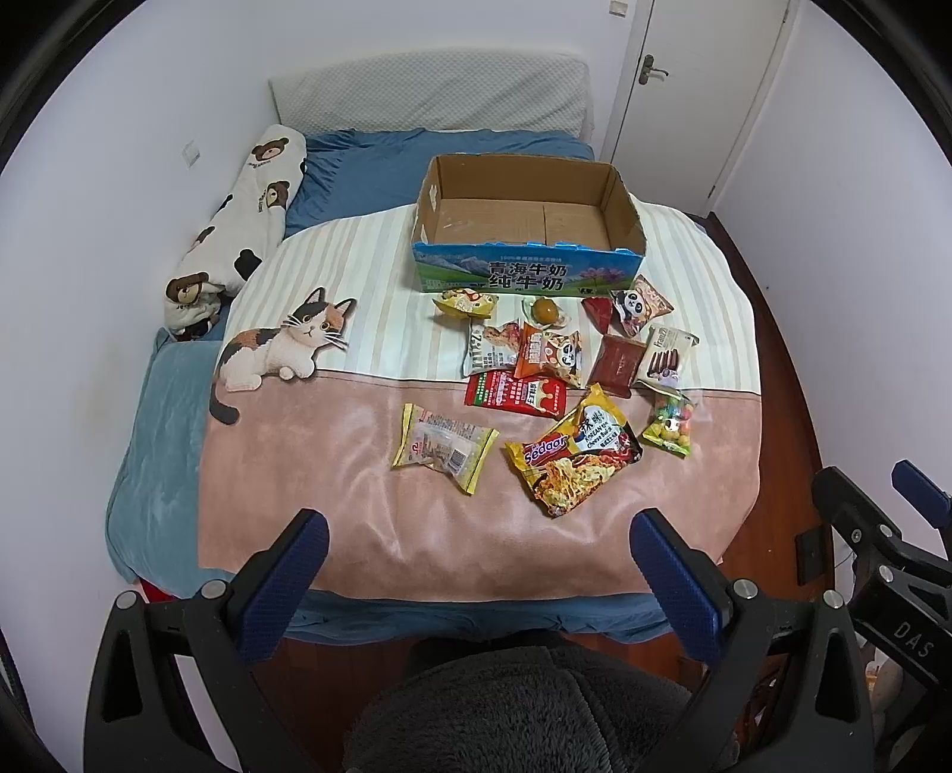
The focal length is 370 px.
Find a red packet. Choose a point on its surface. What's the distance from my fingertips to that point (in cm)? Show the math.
Where the fingertips would meet: pixel (472, 499), depth ~ 13.1 cm
Red packet: pixel (536, 395), depth ~ 48.6 cm
Ahead = object depth - fingertip depth = 48.6 - 13.1 = 35.5 cm
Right of the fingertips ~ 8.5 cm
Down from the fingertips ~ -4.7 cm
Straight-line distance = sqrt(ahead**2 + right**2 + down**2) = sqrt(35.5**2 + 8.5**2 + (-4.7)**2) = 36.8 cm
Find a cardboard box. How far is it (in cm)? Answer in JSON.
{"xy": [500, 223], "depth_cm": 59.0}
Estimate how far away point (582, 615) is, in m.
0.598
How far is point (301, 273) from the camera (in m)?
0.553
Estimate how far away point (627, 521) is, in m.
0.422
